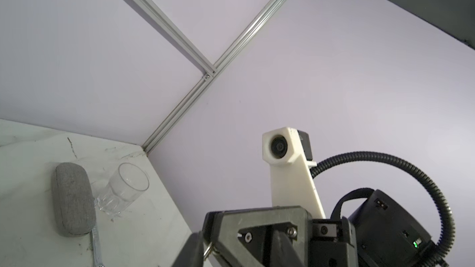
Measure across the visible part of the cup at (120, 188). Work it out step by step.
Real size ≈ 7.0 cm
Edge pixels: (109, 180), (135, 199)
Size in the image = sqrt((135 - 109)^2 + (199 - 180)^2) = 32 px
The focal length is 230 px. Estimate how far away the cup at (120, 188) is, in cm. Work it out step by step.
Depth = focal length * real size / size in the image = 230 * 7.0 / 32 = 50.3 cm
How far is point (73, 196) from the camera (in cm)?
43.9
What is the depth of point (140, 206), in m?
0.619
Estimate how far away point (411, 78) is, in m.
0.672
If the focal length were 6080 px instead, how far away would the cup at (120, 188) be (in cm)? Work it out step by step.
Depth = focal length * real size / size in the image = 6080 * 7.0 / 32 = 1330.0 cm
